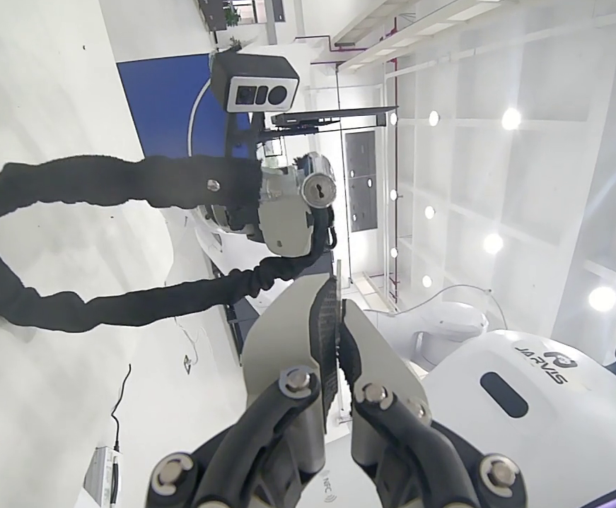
The estimated depth of the point at <614, 217> from the camera is 3.08 m.
The estimated depth of the point at <615, 239> from the camera is 3.08 m.
The estimated depth of the point at <167, 481> from the camera is 0.07 m.
The estimated depth of the point at <383, 73> from the camera is 6.90 m.
The estimated depth of the point at <245, 18> from the camera is 5.97 m.
The estimated depth of the point at <532, 128> from the camera is 3.79 m.
The vector from the point at <383, 73> to the point at <167, 481> has a length of 7.83 m.
